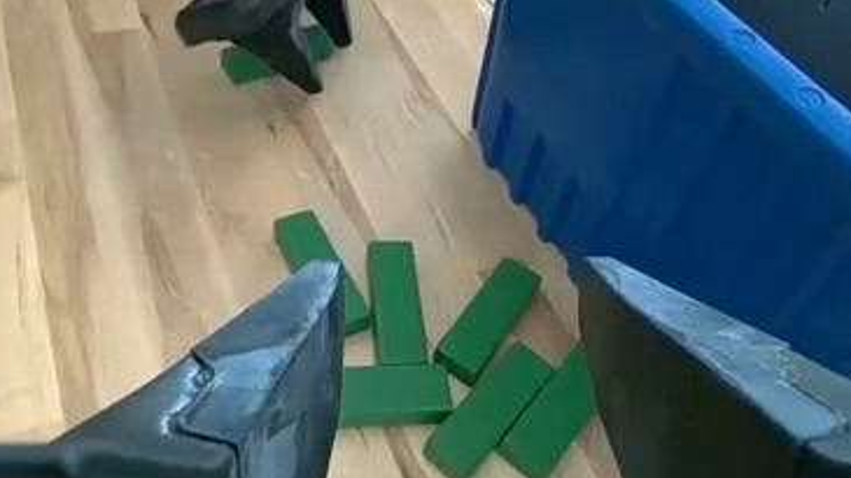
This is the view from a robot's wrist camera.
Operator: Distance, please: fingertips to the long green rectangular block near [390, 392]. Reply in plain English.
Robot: The distance from the fingertips to the long green rectangular block near [390, 392] is 264 mm.
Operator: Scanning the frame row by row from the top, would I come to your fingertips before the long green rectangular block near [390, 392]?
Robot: Yes.
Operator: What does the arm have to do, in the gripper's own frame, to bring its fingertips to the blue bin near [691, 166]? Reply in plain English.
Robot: The TCP reaches the blue bin near [691, 166] after a tool-frame translation of 111 mm to the right, 56 mm down and 193 mm forward.
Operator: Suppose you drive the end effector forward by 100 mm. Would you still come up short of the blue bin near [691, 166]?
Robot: Yes
